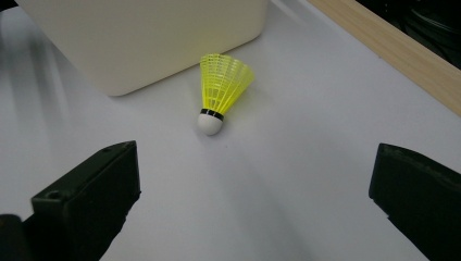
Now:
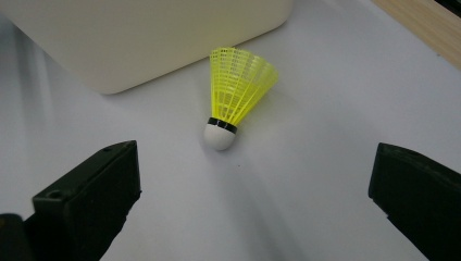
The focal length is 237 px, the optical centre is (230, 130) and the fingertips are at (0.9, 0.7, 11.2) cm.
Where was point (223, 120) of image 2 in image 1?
[212, 109]
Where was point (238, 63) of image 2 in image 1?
[222, 65]
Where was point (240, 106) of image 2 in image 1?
[225, 98]
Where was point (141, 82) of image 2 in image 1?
[144, 85]
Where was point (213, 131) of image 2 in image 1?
[204, 118]
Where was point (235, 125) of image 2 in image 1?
[222, 114]
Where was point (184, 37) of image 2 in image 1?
[179, 47]
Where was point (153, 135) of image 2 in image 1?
[155, 129]
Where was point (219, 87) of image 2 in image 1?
[208, 85]
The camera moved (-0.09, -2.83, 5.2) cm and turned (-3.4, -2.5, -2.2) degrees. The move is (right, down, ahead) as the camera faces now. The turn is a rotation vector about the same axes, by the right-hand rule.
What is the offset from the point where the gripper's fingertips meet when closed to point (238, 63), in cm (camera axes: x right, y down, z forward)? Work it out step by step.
Match in image 1: (222, 65)
Lens distortion: small
With the camera's turn undone = (222, 65) rotated by (3.4, 2.5, 2.2) degrees = (235, 50)
Parallax in y = 50 − 63 = -13 px
Pixels from centre = 50 − 130 = -80 px
Depth = (focal length × move down − pixels from centre × move ahead) / parallax = (237 × (-2.83) − (-80) × 5.2) / (-13) = (-670.71 − (-416)) / (-13) = -254.71 / (-13) = 19.6 cm
Right of the camera = (x − centre x) × depth / focal length = (238 − 230) × 19.6 / 237 = 0.7 cm
Down from the camera = (y − centre y) × depth / focal length = (63 − 130) × 19.6 / 237 = -5.5 cm
Offset = (right, down, depth) − fingertips = (0.7, -5.5, 19.6) − (0.9, 0.7, 11.2) = (-0.2, -6.2, 8.4) cm
If I closed now, would that point be between the fingertips? no
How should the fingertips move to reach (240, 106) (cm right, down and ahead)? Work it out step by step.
Match in image 1: (225, 98)
Lens distortion: small
With the camera's turn undone = (225, 98) rotated by (3.4, 2.5, 2.2) degrees = (237, 84)
Parallax in y = 84 − 106 = -22 px
Pixels from centre = 84 − 130 = -46 px
Depth = (focal length × move down − pixels from centre × move ahead) / parallax = (237 × (-2.83) − (-46) × 5.2) / (-22) = (-670.71 − (-239.2)) / (-22) = -431.51 / (-22) = 19.6 cm
Right of the camera = (x − centre x) × depth / focal length = (240 − 230) × 19.6 / 237 = 0.8 cm
Down from the camera = (y − centre y) × depth / focal length = (106 − 130) × 19.6 / 237 = -2.0 cm
Offset = (right, down, depth) − fingertips = (0.8, -2.0, 19.6) − (0.9, 0.7, 11.2) = (-0.1, -2.7, 8.4) cm
If I closed now, would that point be between the fingertips? no
